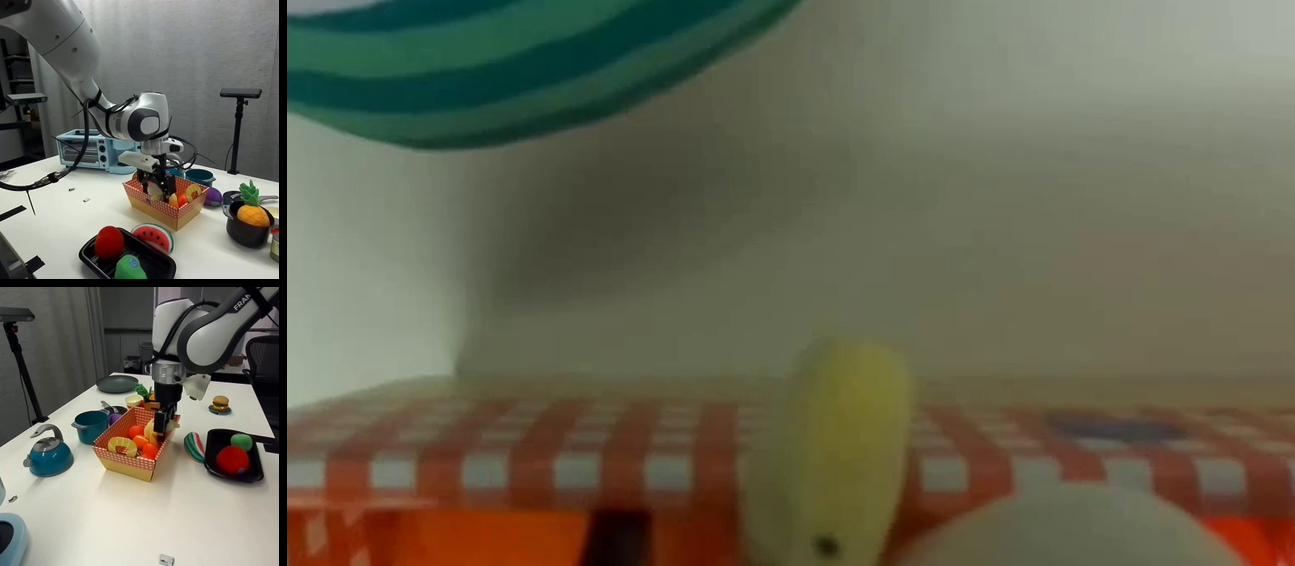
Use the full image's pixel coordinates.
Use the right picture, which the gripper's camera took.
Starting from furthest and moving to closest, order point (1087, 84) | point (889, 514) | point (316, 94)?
point (1087, 84), point (316, 94), point (889, 514)

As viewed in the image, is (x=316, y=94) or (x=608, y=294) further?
(x=608, y=294)

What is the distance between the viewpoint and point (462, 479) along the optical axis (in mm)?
136

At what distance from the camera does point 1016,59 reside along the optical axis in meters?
0.228

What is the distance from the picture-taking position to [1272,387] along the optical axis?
0.234 metres

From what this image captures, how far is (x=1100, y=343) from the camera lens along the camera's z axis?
24.2 centimetres

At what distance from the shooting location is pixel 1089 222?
0.236 meters

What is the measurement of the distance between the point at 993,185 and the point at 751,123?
4.7 centimetres

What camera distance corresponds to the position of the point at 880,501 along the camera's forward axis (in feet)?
0.453

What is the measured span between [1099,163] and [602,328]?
3.91 inches

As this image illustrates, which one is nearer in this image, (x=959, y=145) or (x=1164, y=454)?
(x=1164, y=454)

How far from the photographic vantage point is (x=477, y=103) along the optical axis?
0.184 meters

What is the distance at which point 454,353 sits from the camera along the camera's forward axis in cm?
23.8

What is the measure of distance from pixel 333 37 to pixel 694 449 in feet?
0.273

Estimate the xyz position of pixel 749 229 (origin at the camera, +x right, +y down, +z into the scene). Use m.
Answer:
(-0.008, -0.010, 0.234)

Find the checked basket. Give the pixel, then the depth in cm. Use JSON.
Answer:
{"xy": [575, 457], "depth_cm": 13.9}

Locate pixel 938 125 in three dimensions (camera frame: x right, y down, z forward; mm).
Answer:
(27, -29, 231)

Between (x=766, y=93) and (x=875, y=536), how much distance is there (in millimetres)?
111
